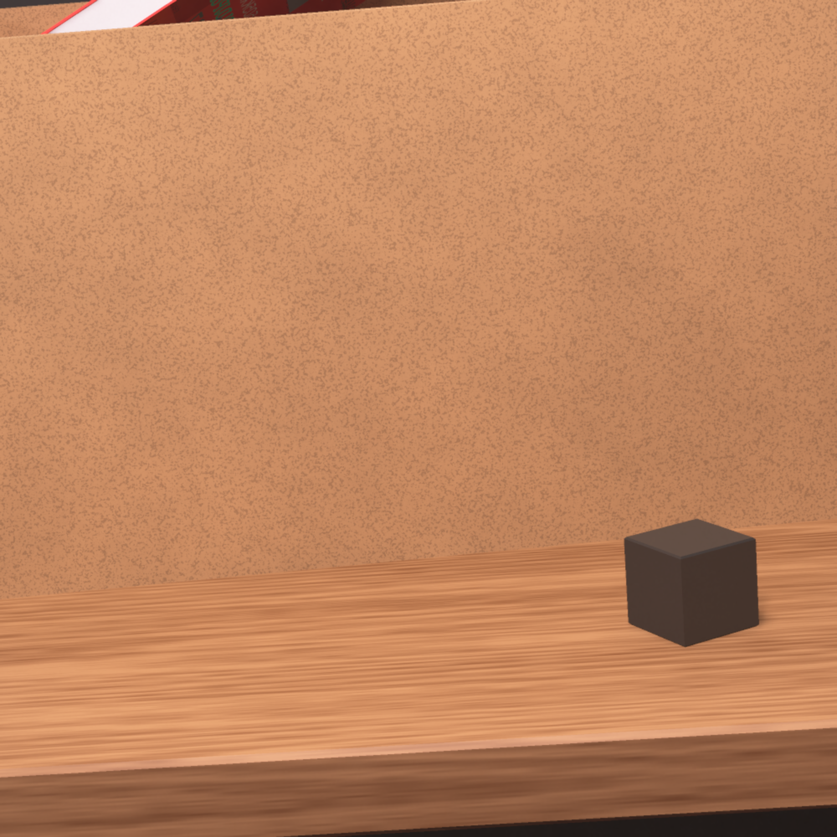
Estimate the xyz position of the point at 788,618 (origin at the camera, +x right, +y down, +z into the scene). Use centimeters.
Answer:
(13.3, 7.2, 76.9)

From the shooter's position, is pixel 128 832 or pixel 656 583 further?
pixel 656 583

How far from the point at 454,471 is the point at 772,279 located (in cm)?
14.8

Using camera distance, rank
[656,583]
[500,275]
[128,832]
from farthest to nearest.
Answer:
[500,275], [656,583], [128,832]

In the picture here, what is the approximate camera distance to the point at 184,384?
845 millimetres

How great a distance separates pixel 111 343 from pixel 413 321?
0.119 m

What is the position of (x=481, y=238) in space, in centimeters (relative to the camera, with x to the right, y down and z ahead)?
(2.5, -7.1, 84.2)

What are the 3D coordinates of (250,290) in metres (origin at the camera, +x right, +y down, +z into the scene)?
(-0.066, -0.050, 0.839)

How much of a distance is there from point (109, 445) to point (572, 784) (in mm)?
262

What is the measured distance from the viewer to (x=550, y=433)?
86.3 cm

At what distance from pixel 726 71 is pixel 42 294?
0.918ft

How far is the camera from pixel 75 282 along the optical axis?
83.2 centimetres

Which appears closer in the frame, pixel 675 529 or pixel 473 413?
pixel 675 529

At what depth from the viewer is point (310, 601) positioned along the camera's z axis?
827 millimetres

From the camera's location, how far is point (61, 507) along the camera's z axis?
852mm

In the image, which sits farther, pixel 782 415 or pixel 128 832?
pixel 782 415

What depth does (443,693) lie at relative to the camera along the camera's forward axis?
0.722 meters

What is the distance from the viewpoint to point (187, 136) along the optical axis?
0.823 metres

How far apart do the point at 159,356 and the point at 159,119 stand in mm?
93

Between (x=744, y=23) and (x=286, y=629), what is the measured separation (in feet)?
0.960

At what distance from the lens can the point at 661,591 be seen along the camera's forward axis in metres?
0.753

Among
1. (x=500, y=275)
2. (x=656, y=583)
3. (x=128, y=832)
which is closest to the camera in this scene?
(x=128, y=832)

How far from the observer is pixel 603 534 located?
87.4 centimetres
